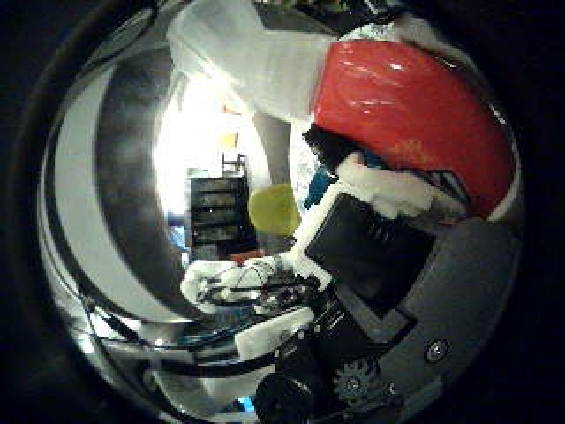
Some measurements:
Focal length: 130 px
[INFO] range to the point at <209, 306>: 0.41m
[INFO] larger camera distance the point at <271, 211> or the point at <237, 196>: the point at <237, 196>
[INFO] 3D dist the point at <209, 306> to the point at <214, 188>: 4.01m
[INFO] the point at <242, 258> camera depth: 3.02m
